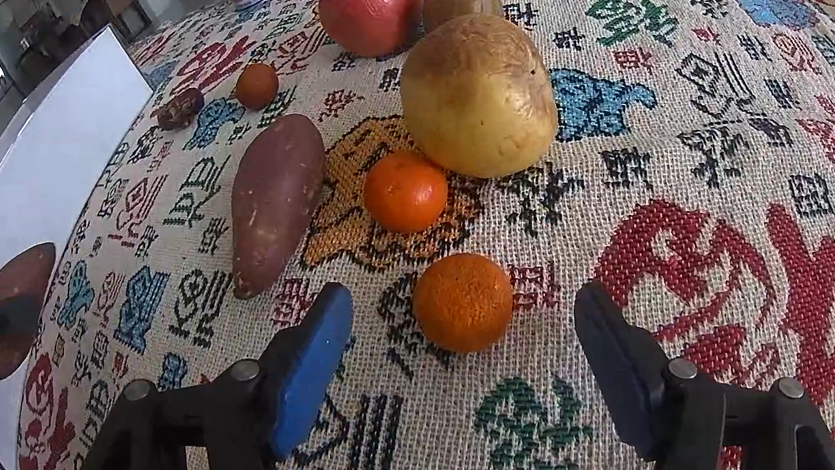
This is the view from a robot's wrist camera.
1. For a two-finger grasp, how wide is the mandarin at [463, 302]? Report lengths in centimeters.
3.1 cm
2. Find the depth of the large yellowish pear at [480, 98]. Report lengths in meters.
0.125 m
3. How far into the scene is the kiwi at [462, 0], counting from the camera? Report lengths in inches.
8.1 in
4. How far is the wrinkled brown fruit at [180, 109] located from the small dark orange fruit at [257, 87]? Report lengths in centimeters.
8.4 cm
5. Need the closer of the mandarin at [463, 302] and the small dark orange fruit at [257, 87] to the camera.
the mandarin
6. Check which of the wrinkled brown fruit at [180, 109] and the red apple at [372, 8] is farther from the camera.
the wrinkled brown fruit
